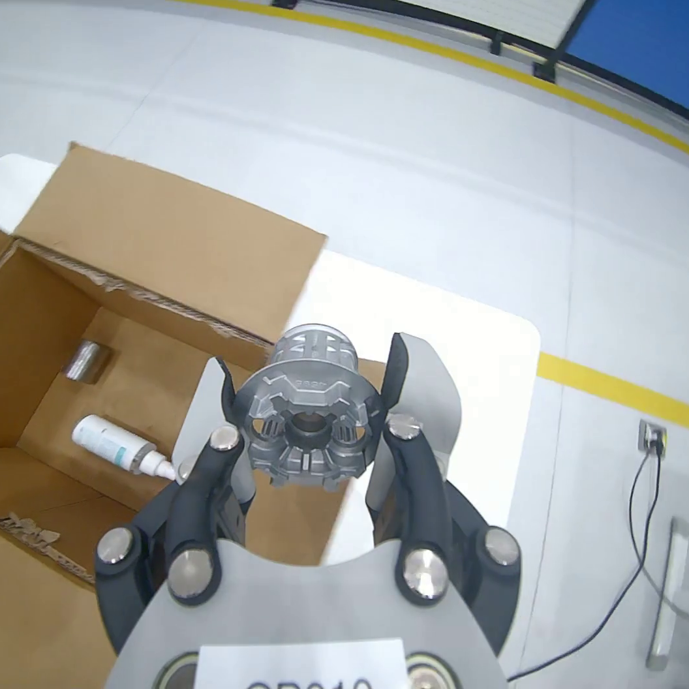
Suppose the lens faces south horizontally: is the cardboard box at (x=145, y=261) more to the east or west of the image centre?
east
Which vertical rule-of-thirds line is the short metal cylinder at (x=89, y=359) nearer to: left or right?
left
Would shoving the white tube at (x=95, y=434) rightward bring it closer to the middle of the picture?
yes
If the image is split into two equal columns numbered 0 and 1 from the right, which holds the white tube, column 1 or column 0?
column 1
